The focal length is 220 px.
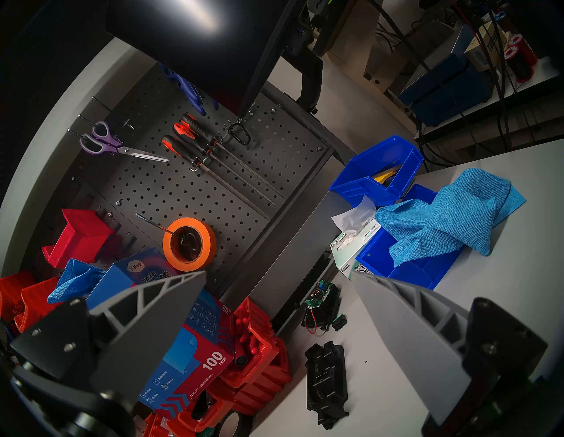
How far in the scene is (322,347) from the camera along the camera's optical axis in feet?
1.281

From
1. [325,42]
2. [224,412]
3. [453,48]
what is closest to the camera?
[224,412]

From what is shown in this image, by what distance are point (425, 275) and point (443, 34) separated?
32.03 inches

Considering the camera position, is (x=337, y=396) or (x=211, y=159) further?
(x=211, y=159)

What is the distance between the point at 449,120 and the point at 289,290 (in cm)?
61.9

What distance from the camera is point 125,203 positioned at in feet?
1.600

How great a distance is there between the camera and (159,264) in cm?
41.9

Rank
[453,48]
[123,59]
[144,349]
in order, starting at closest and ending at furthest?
[144,349] → [453,48] → [123,59]

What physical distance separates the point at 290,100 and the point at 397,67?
46.7 centimetres

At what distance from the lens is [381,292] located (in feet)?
0.271

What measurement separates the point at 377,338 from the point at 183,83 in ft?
1.918

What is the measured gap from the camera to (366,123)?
0.703 metres

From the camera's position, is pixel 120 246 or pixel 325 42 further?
pixel 325 42

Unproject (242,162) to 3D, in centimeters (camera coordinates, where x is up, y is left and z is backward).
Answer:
(13.1, 8.6, -51.5)

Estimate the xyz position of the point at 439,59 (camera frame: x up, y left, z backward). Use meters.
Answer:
(0.380, -0.390, -0.415)

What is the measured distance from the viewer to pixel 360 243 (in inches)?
15.55

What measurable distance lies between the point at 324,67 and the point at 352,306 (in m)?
0.745

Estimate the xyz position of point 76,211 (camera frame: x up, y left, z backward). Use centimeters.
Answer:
(1.0, 43.6, -39.7)

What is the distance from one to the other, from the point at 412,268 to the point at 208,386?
0.386 metres

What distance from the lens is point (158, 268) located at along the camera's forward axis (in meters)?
0.400

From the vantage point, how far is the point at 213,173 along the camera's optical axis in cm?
50.5

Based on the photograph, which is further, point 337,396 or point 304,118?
point 304,118

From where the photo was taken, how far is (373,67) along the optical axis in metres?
0.672
